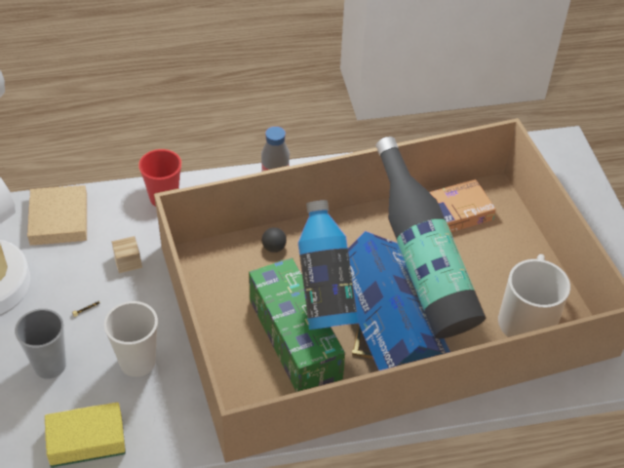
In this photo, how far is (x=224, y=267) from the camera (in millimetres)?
1609

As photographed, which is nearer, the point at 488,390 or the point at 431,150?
the point at 488,390

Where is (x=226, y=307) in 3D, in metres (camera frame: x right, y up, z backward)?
(-0.128, -0.111, -1.558)

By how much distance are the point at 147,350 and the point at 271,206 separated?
337 millimetres

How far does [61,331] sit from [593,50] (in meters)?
2.532

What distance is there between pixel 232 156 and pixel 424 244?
1.712 metres

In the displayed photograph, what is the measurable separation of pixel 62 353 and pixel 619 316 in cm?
77.6

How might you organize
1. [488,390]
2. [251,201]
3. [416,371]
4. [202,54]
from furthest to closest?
[202,54] > [251,201] > [488,390] > [416,371]

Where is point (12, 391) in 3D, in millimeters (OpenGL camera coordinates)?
(-421, -221, -1454)

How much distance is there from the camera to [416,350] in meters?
1.403

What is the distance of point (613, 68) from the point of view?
3.402m

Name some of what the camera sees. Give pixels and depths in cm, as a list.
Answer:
- block (127,253): 157.7 cm
- cup (133,329): 147.6 cm

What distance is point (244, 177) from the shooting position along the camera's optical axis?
157.5 cm

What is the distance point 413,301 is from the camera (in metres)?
1.475

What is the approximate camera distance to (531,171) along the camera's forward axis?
1660 millimetres

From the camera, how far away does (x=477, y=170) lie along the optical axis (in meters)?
1.736

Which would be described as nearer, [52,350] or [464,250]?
[52,350]

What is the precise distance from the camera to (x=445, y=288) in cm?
141.1
